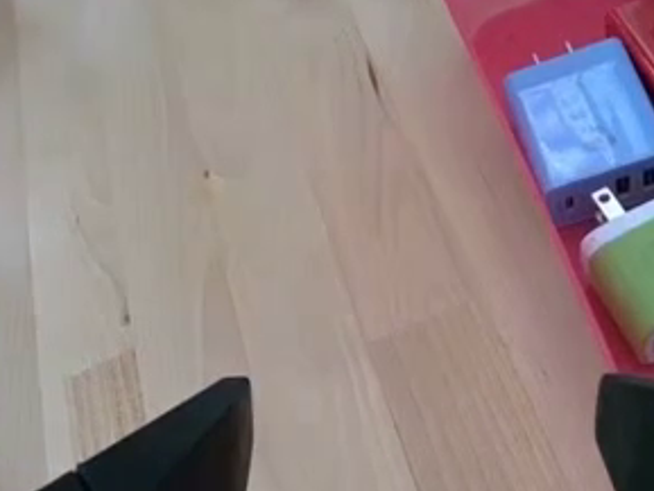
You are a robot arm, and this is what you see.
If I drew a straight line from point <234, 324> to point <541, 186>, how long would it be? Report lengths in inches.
5.2

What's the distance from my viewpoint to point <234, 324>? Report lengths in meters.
0.301

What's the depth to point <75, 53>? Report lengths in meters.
0.432

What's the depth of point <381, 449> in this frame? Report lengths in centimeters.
25.2

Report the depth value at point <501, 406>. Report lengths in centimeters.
24.4

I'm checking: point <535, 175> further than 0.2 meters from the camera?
yes

